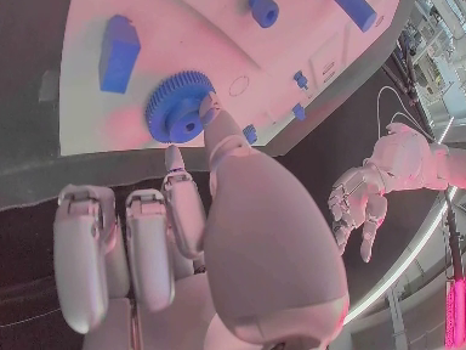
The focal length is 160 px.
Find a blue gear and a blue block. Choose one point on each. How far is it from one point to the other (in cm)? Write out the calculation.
Blue gear: at (171, 113), depth ≈ 11.5 cm
Blue block: at (120, 46), depth ≈ 4.9 cm
Offset in the image plane ≈ 0.4 cm
Depth offset = 11.5 - 4.9 = 6.6 cm
Distance = sqrt(offset in the image plane^2 + depth offset^2) = sqrt(0.4^2 + 6.6^2) = 6.6 cm
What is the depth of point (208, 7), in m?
0.07
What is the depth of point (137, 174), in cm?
19.1
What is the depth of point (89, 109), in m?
0.09
